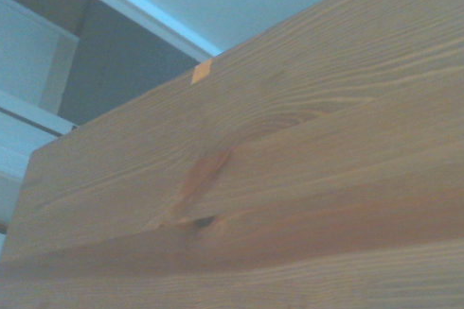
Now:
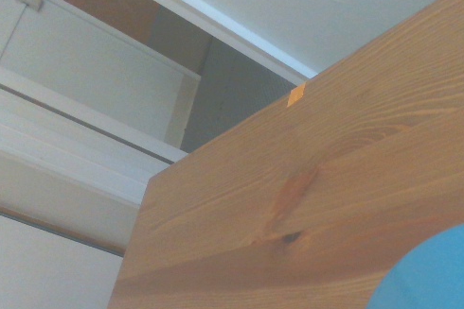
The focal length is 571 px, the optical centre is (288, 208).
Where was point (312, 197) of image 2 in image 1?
[225, 180]
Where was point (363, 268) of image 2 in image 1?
[283, 256]
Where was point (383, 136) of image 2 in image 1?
[301, 121]
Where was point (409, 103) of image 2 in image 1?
[326, 89]
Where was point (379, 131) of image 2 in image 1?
[295, 116]
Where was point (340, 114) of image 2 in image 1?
[253, 96]
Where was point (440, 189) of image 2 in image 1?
[361, 178]
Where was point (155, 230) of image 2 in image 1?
[43, 210]
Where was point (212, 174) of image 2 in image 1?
[110, 151]
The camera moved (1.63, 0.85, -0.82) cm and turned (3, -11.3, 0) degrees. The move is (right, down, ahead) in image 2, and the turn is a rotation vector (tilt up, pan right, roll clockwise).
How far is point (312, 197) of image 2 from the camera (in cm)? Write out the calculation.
Same point in image 1: (225, 180)
Lens distortion: small
With the camera's turn undone = (225, 180) rotated by (-3, 11.3, 0) degrees = (338, 210)
Disparity in x = 338 - 312 = 26 px
Pixels from centre = 338 - 288 = 50 px
Depth = (focal length * move right - pixels from centre * move ahead) / disparity = (571 * 1.63 - 50 * (-0.82)) / 26 = (930.73 - (-41)) / 26 = 971.73 / 26 = 37.4 cm
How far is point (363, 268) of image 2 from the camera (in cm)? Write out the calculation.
Same point in image 1: (283, 256)
Lens distortion: small
With the camera's turn undone = (283, 256) rotated by (-3, 11.3, 0) degrees = (397, 288)
Disparity in x = 397 - 363 = 34 px
Pixels from centre = 397 - 288 = 109 px
Depth = (focal length * move right - pixels from centre * move ahead) / disparity = (571 * 1.63 - 109 * (-0.82)) / 34 = (930.73 - (-89.38)) / 34 = 1020.11 / 34 = 30.0 cm
